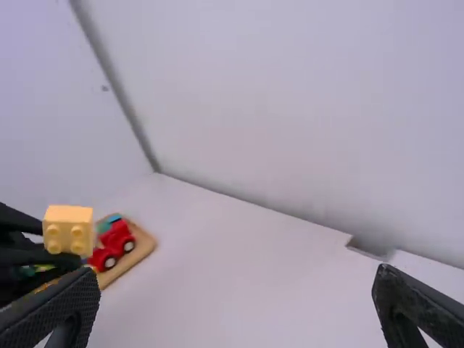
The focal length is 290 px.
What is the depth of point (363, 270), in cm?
39.0
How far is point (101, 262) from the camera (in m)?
0.557
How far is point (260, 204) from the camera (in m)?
0.644
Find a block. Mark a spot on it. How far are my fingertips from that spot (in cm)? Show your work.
Where the fingertips would meet: pixel (234, 281), depth ≈ 9.5 cm
Block: pixel (67, 224), depth ≈ 21.5 cm
Forward = object depth − fingertip depth = 21.5 − 9.5 = 12.0 cm
Right of the fingertips ≈ -12.7 cm
Down from the fingertips ≈ 0.1 cm
Straight-line distance = √(forward² + right² + down²) = √(12.0² + (-12.7)² + 0.1²) = 17.5 cm
